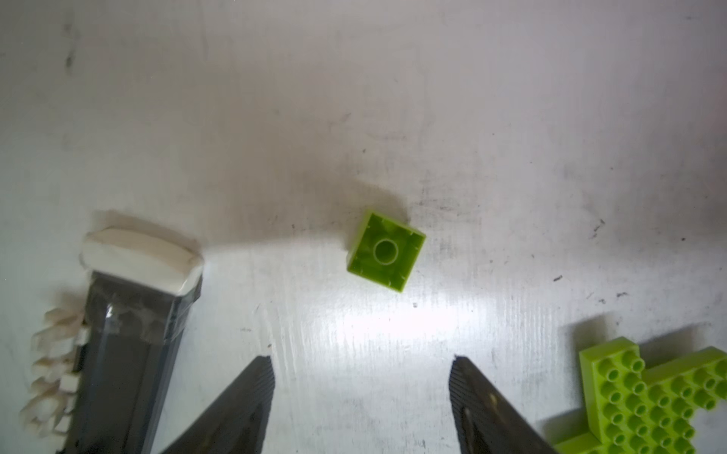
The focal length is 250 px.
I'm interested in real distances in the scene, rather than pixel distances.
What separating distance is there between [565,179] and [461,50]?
9.5 cm

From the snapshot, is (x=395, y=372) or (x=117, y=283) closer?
(x=117, y=283)

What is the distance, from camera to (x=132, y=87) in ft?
0.412

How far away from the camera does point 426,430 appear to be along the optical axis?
0.582ft

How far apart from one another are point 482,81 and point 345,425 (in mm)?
217

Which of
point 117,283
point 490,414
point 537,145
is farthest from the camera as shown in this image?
point 537,145

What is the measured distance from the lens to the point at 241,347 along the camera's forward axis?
0.154 metres

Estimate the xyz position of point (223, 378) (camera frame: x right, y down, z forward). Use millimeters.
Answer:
(-86, 88, 157)

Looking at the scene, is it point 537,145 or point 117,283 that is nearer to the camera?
point 117,283

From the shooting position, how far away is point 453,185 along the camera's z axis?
148 millimetres

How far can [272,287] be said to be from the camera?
14.9 cm

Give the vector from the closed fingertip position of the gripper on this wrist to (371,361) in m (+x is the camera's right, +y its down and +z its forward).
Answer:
(0.006, 0.032, 0.069)

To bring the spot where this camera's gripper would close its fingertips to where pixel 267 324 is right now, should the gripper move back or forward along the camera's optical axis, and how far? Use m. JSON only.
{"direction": "forward", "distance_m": 0.058}

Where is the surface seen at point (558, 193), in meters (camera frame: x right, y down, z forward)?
(0.120, -0.019, 0.154)

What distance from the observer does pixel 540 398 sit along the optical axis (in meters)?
0.182

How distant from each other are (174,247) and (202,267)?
0.017 metres

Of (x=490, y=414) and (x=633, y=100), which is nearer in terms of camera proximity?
(x=490, y=414)

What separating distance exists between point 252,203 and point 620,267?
0.236m

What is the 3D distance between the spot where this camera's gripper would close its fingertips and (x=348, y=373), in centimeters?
7.9

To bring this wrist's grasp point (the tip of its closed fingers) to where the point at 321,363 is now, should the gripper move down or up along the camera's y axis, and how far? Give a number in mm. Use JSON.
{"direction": "down", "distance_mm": 31}

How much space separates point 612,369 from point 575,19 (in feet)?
0.631

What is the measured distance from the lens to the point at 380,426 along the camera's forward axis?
0.569 ft

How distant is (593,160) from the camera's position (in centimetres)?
15.2

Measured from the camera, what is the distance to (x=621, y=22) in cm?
13.9

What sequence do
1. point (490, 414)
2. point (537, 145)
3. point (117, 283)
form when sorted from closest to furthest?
point (490, 414), point (117, 283), point (537, 145)

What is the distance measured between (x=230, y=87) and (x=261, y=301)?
0.110m

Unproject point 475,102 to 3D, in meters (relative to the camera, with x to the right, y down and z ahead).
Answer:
(0.063, -0.064, 0.140)
